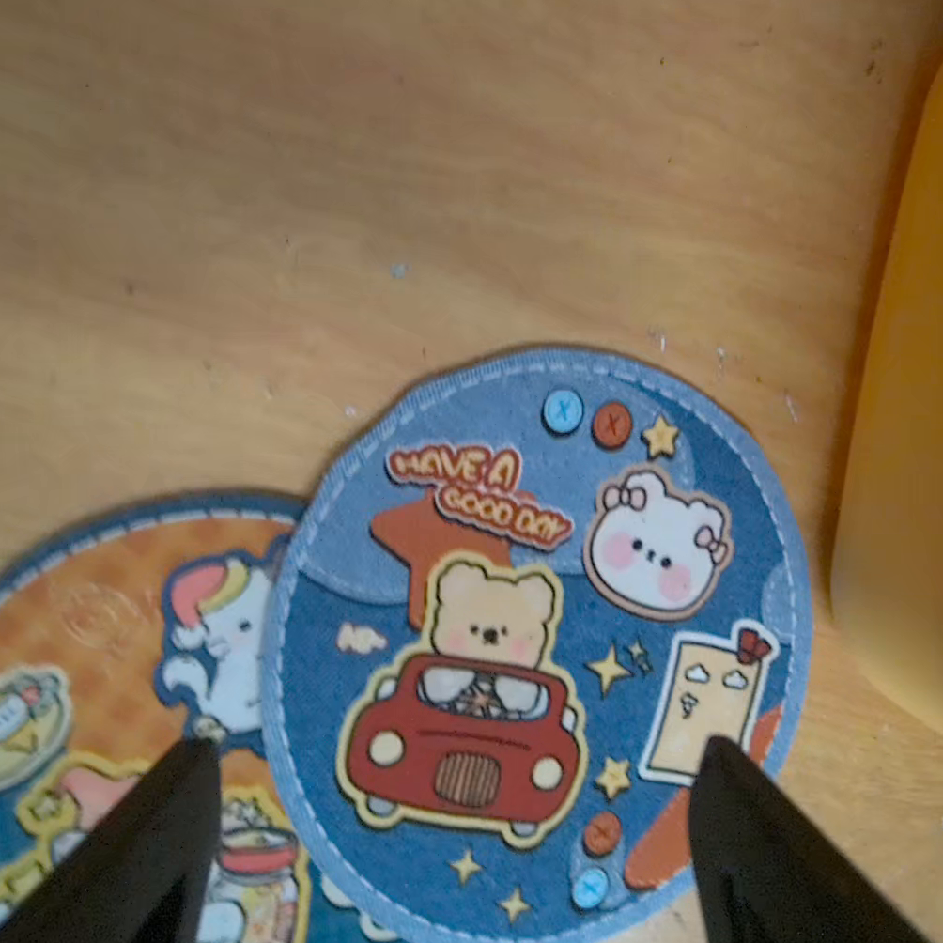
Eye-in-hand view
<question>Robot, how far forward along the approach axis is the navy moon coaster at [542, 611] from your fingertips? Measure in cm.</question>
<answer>9.0</answer>
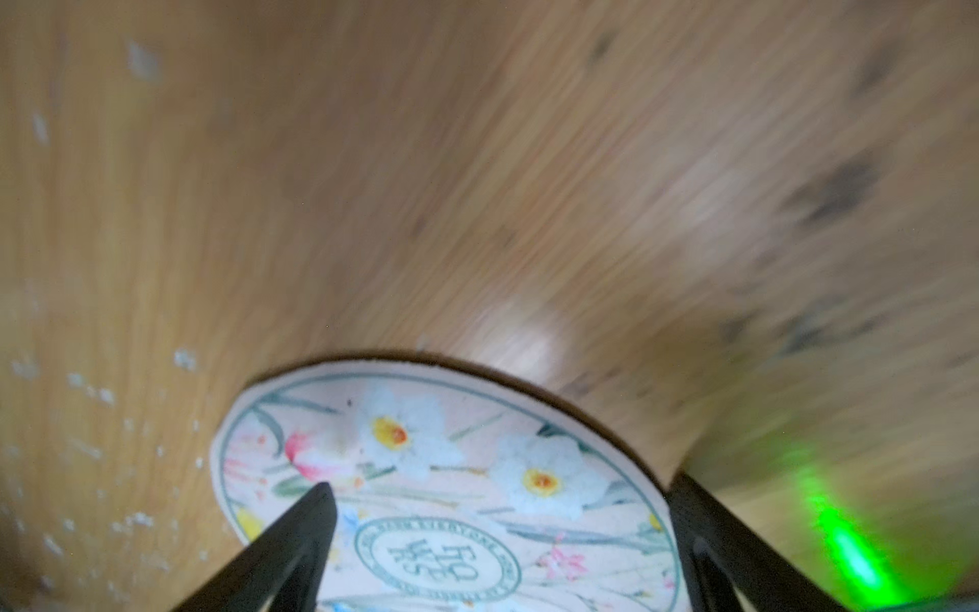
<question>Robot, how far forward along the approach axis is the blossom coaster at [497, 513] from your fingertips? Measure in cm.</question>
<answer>0.5</answer>
